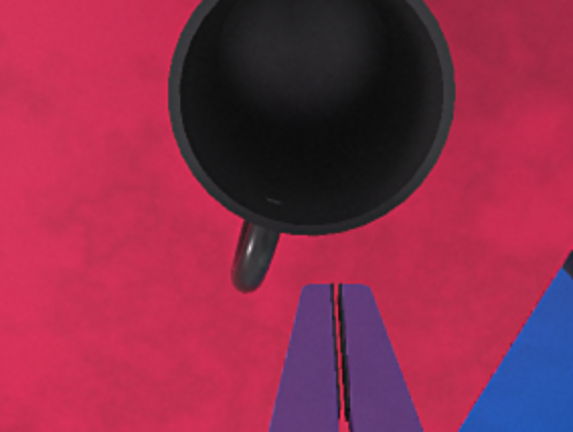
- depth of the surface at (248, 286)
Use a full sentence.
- The camera sees the surface at (248, 286) at a depth of 208 mm.
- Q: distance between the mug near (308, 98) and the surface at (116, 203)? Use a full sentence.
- Between the mug near (308, 98) and the surface at (116, 203), the distance is 92 mm.
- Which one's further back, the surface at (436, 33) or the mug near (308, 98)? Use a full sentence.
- Seen from the camera, of the surface at (436, 33) and the mug near (308, 98) the further one is the mug near (308, 98).
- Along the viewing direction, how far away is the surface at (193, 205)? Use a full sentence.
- In this image, the depth of the surface at (193, 205) is roughly 287 mm.
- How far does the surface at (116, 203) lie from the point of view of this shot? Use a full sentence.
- In camera coordinates, the surface at (116, 203) has a depth of 286 mm.
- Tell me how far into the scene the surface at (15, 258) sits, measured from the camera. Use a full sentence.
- From where the picture was taken, the surface at (15, 258) is about 295 mm away.
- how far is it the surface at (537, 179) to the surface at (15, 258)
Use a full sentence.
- In the real scene, the surface at (537, 179) and the surface at (15, 258) are separated by 223 mm, point to point.
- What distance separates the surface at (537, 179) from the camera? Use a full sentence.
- The depth of the surface at (537, 179) is 283 mm.
